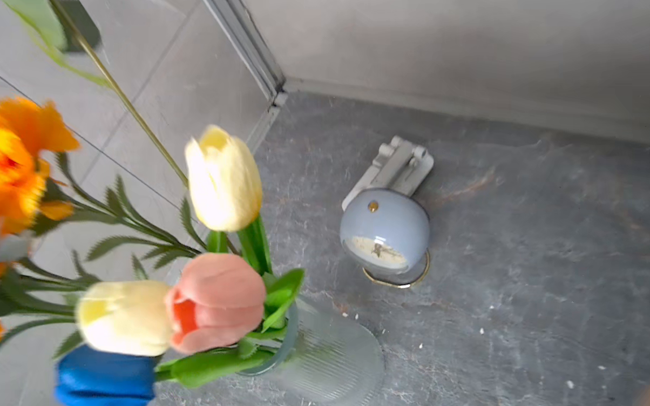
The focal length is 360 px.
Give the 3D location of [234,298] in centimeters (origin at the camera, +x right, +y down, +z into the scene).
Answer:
(-3.5, 3.4, 13.0)

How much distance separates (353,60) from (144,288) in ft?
1.561

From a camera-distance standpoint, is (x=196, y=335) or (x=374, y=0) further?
(x=374, y=0)

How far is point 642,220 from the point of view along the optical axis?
376 mm

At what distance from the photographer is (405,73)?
1.697ft

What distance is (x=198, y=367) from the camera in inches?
7.02

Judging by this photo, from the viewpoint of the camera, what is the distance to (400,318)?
0.405 m

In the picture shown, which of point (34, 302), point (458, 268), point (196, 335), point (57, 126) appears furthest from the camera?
point (458, 268)

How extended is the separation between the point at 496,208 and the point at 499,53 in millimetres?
153

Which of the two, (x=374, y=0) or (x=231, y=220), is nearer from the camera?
(x=231, y=220)

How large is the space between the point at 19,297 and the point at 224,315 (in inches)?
3.94

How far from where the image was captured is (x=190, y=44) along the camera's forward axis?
0.542m

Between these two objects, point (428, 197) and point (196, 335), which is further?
point (428, 197)

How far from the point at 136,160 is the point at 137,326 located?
17.62 inches

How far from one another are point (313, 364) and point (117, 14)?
0.463m

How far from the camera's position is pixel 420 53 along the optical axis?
47.7 cm

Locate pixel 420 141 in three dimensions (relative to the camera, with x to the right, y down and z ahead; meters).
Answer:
(0.117, -0.072, 0.496)

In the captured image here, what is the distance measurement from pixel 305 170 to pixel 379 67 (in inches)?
6.51

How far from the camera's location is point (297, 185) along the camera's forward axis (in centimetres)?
53.9

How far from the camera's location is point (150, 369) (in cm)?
15.4

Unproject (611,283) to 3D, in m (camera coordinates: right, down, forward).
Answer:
(0.248, 0.068, 0.360)

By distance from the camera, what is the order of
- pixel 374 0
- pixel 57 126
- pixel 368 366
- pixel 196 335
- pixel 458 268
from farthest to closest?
pixel 374 0 → pixel 458 268 → pixel 368 366 → pixel 57 126 → pixel 196 335

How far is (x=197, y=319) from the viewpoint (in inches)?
4.77
